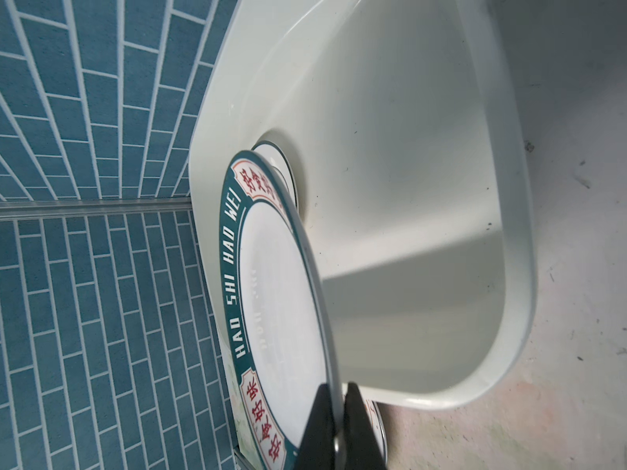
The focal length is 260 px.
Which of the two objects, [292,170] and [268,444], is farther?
[292,170]

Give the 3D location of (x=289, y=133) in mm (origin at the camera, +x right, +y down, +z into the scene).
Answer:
(-30, -126, 362)

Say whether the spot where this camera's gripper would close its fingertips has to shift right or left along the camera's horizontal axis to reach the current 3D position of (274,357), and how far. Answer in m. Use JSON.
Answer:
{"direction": "left", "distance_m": 0.030}

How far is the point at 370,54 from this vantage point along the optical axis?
0.786ft

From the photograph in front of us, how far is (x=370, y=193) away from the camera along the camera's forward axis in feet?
0.850

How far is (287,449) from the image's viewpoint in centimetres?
14.8

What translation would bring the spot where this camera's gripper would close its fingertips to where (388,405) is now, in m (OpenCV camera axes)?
(0.077, 0.124, 0.190)

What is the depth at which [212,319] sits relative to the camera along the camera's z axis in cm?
86.2

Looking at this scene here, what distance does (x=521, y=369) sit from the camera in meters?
0.175

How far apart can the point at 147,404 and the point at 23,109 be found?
0.673 metres

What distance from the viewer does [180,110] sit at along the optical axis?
47.6 cm

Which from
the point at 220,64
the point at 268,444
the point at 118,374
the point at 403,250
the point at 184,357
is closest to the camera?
the point at 268,444

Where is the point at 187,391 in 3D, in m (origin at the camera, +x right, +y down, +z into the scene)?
(-0.361, 0.427, 0.787)

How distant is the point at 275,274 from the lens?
15.7 cm

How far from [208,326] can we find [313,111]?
0.747 metres

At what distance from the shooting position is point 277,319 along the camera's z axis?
0.164m

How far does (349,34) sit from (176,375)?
87.5 cm

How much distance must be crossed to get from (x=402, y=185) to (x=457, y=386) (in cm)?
15.2

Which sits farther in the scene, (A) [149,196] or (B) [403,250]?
(A) [149,196]

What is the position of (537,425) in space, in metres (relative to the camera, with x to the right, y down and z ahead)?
(0.158, 0.125, 0.170)

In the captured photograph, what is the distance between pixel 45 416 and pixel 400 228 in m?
0.882

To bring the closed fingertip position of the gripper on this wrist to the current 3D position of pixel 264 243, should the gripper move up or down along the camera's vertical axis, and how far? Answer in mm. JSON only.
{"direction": "up", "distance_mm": 48}

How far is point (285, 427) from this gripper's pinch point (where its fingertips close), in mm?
87

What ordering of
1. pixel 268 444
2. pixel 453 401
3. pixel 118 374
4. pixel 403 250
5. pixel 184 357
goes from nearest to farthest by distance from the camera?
1. pixel 453 401
2. pixel 268 444
3. pixel 403 250
4. pixel 118 374
5. pixel 184 357

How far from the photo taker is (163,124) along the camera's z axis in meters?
0.501

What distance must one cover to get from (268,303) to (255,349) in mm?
45

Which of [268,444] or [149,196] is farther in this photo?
[149,196]
